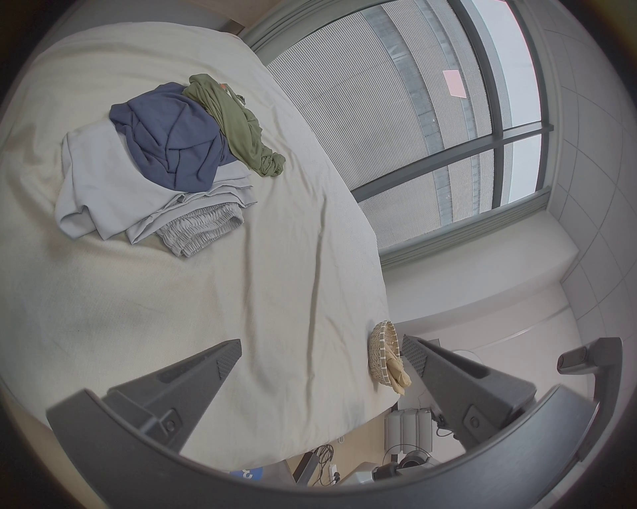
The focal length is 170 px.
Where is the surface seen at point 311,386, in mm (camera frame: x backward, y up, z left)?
(-299, -269, 14)

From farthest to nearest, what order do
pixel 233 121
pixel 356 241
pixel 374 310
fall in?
pixel 356 241
pixel 374 310
pixel 233 121

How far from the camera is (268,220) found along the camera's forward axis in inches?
14.21

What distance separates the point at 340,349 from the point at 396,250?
1862 mm

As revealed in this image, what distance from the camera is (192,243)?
190mm

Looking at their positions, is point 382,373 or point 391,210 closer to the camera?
point 382,373

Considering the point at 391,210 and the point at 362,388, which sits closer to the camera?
the point at 362,388

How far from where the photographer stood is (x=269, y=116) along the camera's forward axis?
52.5 cm

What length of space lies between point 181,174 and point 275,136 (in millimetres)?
425

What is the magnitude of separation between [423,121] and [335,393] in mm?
1869

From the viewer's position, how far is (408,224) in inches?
71.84

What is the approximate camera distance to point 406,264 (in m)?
2.137

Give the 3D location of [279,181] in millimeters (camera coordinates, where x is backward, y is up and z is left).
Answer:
(-449, 205, 106)

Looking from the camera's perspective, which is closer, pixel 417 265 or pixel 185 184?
pixel 185 184

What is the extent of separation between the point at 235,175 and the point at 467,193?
86.58 inches

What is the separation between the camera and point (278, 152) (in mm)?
480

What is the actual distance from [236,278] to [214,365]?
0.209m

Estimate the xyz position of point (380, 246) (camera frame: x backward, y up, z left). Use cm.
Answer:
(-211.1, 11.7, -79.6)

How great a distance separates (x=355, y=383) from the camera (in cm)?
43.5

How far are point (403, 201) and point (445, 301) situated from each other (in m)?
1.213

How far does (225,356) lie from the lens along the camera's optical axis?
0.234 feet

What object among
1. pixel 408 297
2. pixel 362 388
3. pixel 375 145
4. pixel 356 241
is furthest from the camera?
pixel 408 297

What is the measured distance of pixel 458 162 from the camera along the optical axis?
1232 millimetres
